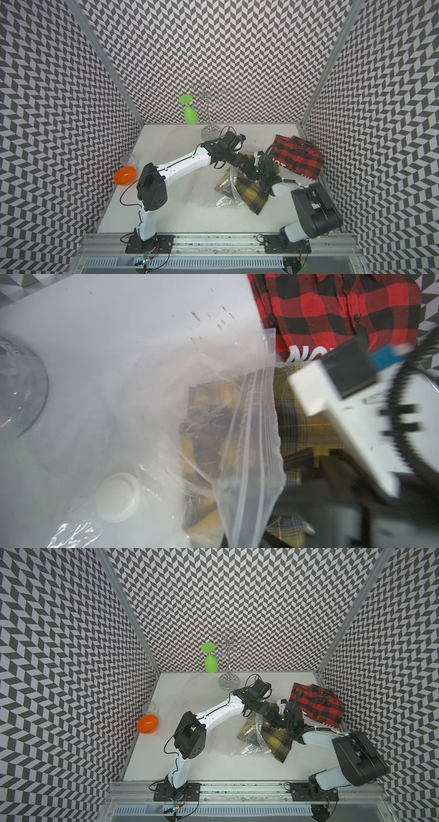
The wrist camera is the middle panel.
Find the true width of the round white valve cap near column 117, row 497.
5.6 cm

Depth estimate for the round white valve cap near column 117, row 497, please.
19.7 cm

